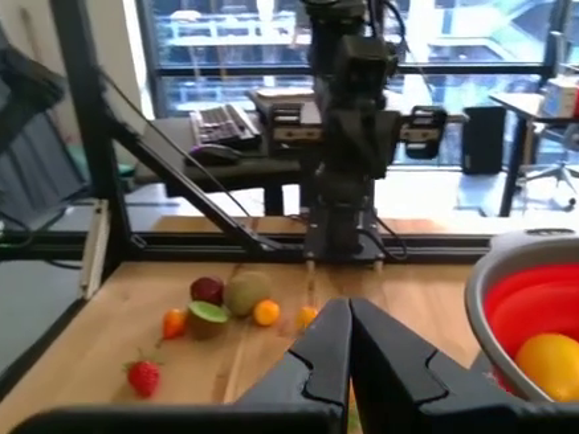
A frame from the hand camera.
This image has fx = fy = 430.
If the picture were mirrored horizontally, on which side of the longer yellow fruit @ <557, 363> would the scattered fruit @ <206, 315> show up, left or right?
right
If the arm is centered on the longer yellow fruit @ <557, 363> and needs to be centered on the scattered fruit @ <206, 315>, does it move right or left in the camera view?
left
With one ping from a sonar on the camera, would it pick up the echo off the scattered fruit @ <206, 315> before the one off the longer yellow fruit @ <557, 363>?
no
